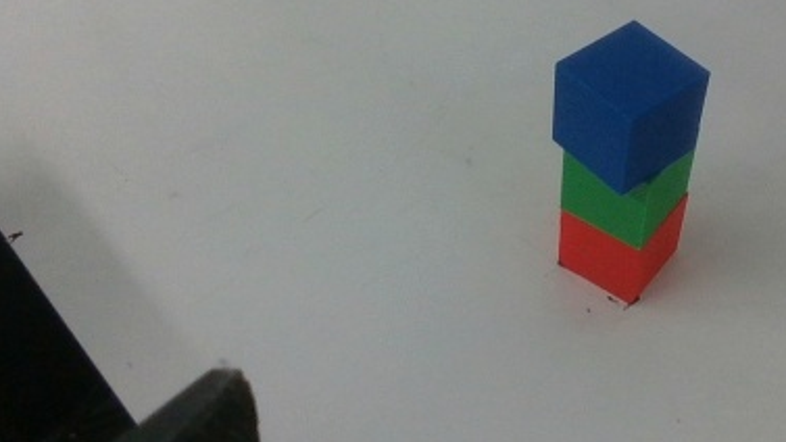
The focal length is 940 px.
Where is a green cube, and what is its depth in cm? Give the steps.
Location: (628, 213)
Edges: (561, 200), (678, 200)
Size in the image = 678 - 561 = 117 px
Actual size ≈ 6.0 cm
Distance = focal length · actual size / size in the image = 940 · 6.0 / 117 = 48.2 cm
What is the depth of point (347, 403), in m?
0.481
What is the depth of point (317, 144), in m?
0.601
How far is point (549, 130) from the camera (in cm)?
61.0
